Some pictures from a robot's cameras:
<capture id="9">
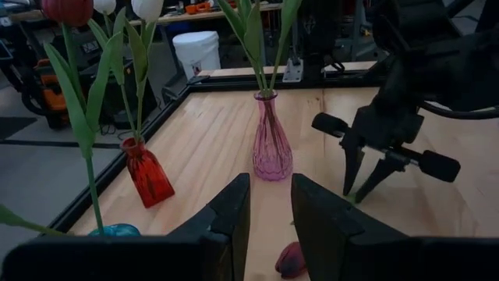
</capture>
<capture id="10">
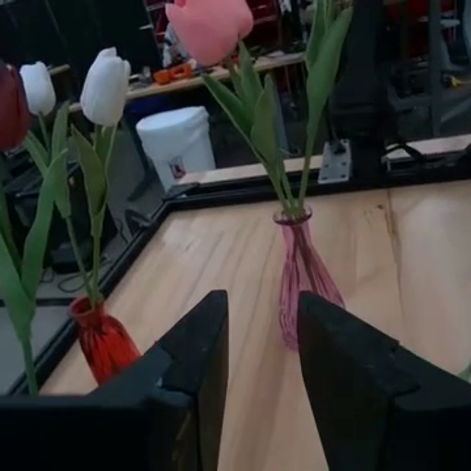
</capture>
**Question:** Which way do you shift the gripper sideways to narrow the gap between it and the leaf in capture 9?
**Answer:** left

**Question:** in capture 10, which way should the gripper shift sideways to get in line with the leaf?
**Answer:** left

